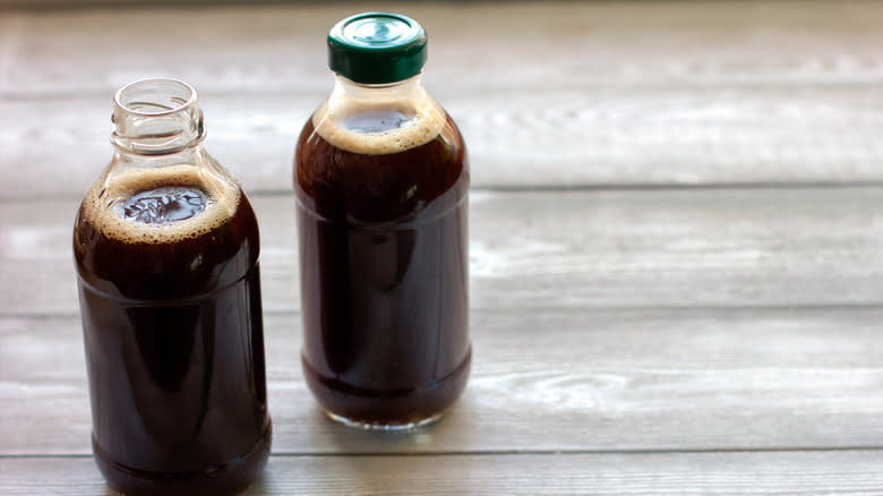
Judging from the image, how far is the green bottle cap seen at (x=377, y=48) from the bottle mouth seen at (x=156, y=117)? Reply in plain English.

That's roughly 0.092 m.

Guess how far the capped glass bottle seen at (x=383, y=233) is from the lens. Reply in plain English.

That's 0.748 m.

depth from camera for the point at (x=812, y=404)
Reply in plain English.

About 0.821 m from the camera.

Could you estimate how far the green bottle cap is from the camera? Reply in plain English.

Depth: 0.712 m.

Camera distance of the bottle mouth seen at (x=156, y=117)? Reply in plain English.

Estimated at 0.684 m.

